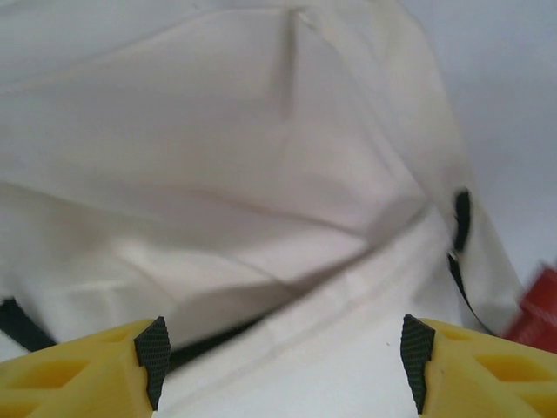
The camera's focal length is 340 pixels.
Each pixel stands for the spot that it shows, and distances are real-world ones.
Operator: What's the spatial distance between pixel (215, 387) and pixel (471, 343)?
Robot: 14.8cm.
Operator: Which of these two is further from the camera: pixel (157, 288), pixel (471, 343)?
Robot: Pixel (157, 288).
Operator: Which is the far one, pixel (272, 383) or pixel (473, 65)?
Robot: Pixel (473, 65).
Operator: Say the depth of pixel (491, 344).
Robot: 7.3cm.
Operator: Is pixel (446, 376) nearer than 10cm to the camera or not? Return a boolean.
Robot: True
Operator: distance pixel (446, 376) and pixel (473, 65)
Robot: 32.3cm.
